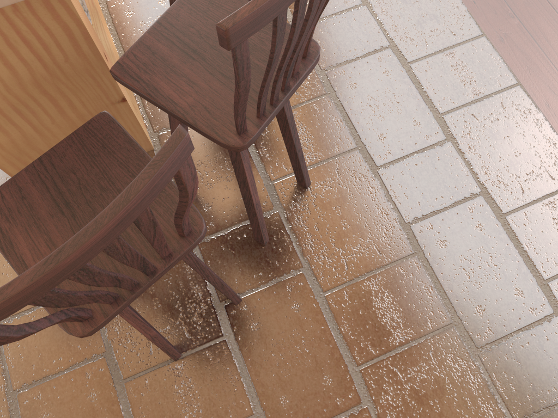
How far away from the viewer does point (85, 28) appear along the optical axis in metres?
1.40

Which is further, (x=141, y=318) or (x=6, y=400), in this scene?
(x=6, y=400)

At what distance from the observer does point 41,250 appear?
42.5 inches

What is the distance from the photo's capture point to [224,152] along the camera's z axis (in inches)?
83.0

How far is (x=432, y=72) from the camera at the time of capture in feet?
7.34

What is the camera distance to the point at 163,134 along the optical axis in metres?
2.14

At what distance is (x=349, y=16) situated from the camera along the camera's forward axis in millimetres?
2355

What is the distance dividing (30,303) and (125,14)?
210cm

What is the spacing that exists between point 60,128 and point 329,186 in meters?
1.07

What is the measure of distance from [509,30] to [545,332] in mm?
1414

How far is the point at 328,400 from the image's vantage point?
1.76 meters

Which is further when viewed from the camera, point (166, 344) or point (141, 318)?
point (166, 344)

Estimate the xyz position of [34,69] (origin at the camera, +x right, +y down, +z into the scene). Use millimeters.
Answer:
(-739, -421, 1461)

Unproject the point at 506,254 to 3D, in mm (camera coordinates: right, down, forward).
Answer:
(911, 184, 1934)

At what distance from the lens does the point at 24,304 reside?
0.62 m

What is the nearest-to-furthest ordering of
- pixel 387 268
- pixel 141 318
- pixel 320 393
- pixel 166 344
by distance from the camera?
pixel 141 318 < pixel 166 344 < pixel 320 393 < pixel 387 268

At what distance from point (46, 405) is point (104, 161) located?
112cm

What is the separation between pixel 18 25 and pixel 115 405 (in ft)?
4.27

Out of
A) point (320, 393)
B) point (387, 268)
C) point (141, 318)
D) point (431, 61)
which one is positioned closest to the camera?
point (141, 318)

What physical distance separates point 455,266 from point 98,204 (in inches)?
55.1

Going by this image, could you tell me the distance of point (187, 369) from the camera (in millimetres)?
1803

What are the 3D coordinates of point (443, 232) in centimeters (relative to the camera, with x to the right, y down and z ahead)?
(67, 10, 197)

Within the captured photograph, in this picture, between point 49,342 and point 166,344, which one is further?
point 49,342
